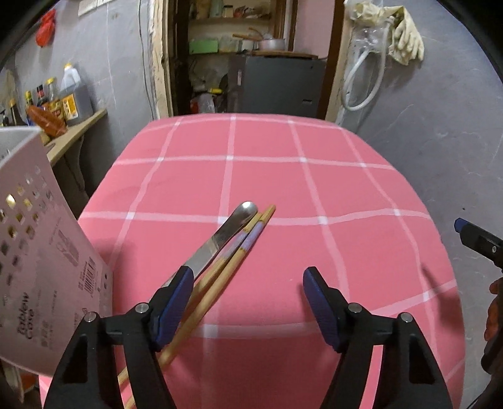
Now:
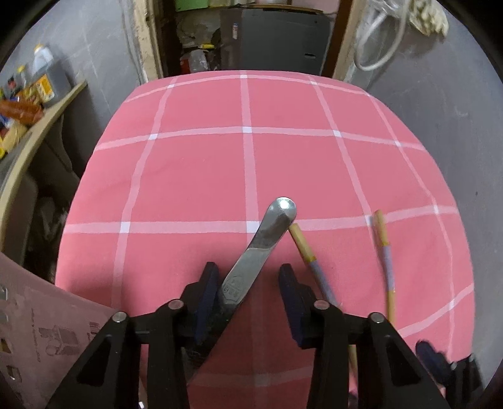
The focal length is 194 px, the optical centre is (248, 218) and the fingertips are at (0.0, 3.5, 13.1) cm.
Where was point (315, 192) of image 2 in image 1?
[276, 200]
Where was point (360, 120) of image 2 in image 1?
[327, 149]
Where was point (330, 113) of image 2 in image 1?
[300, 144]
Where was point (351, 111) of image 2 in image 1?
[321, 142]
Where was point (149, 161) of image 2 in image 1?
[155, 175]
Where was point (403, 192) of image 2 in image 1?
[361, 199]
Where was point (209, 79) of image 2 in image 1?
[206, 120]
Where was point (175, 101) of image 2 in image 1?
[179, 135]
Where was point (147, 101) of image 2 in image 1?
[157, 134]
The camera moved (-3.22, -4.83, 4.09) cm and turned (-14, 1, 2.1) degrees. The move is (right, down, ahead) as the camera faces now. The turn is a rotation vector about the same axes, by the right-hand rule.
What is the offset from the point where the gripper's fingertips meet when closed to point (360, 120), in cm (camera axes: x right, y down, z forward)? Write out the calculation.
Same point in image 1: (327, 149)
Lens distortion: too large to triangulate
Estimated depth ≈ 20.0 cm
Right of the camera ≈ 14.7 cm
Down from the camera ≈ -13.0 cm
From the fingertips = (right, down, depth) − fingertips = (14.7, -13.0, 20.0) − (0.0, 3.5, 13.1) = (14.7, -16.5, 6.9) cm
Between the fingers? no
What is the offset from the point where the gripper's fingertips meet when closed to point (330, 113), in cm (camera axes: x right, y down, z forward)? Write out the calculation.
Same point in image 1: (300, 144)
Lens distortion: too large to triangulate
Estimated depth ≈ 19.9 cm
Right of the camera ≈ 10.2 cm
Down from the camera ≈ -13.1 cm
From the fingertips = (right, down, depth) − fingertips = (10.2, -13.1, 19.9) − (0.0, 3.5, 13.1) = (10.2, -16.6, 6.8) cm
Between the fingers? no
